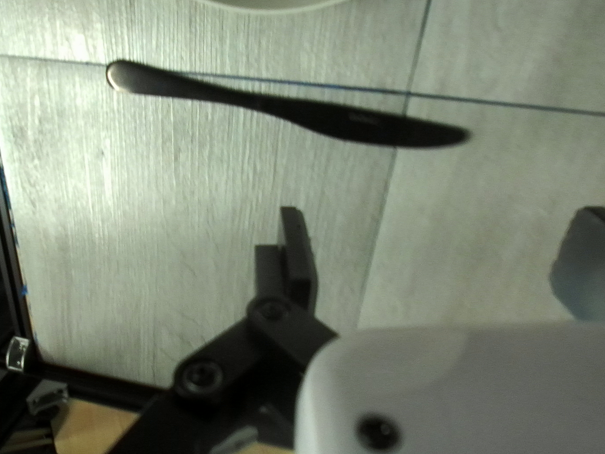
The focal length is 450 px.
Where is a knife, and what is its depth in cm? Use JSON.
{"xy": [299, 113], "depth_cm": 29.8}
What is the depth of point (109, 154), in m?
0.349
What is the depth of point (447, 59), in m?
0.265
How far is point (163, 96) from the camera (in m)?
0.316
